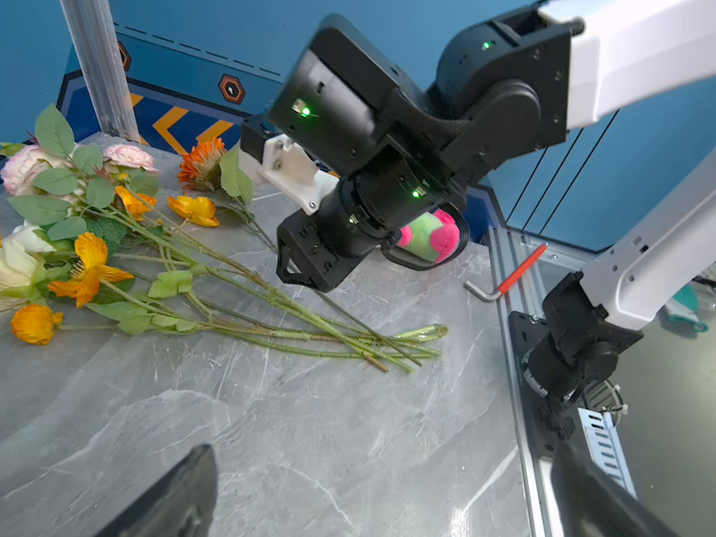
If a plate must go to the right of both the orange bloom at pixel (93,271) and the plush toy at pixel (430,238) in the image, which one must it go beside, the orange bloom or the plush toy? The plush toy
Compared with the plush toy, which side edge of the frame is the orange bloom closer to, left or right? Left
